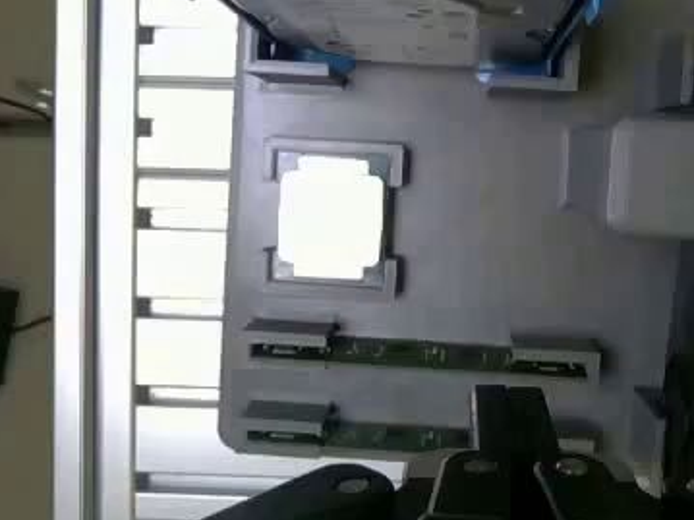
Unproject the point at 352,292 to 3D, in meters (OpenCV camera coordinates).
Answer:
(0.003, 0.013, 0.321)

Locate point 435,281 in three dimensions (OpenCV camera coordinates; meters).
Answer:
(0.038, 0.009, 0.325)

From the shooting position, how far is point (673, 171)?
17.4cm

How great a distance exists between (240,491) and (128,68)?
0.638 feet

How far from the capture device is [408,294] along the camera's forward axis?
0.327m

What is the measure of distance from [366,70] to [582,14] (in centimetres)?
13.0

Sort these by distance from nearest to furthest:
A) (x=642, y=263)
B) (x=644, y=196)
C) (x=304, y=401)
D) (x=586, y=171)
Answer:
(x=644, y=196), (x=586, y=171), (x=642, y=263), (x=304, y=401)

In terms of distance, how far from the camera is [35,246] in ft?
4.185

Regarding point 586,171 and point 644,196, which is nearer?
point 644,196

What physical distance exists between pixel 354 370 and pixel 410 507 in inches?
9.06

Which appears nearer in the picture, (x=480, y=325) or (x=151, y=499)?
(x=480, y=325)

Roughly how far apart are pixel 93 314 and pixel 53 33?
3.310 ft

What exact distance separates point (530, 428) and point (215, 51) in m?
0.258

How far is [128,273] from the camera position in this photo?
35.3cm

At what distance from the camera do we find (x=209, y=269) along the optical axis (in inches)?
13.66

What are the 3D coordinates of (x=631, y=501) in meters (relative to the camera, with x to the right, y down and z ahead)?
(0.036, 0.030, 0.094)

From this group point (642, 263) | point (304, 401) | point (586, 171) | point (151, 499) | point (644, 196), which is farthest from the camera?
point (151, 499)

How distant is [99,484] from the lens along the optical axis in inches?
14.57

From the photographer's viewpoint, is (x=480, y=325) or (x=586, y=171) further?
(x=480, y=325)

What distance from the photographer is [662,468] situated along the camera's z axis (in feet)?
0.935

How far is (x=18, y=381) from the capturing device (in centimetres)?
131.2

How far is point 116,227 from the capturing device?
0.352m

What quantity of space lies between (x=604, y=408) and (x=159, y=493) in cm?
20.2
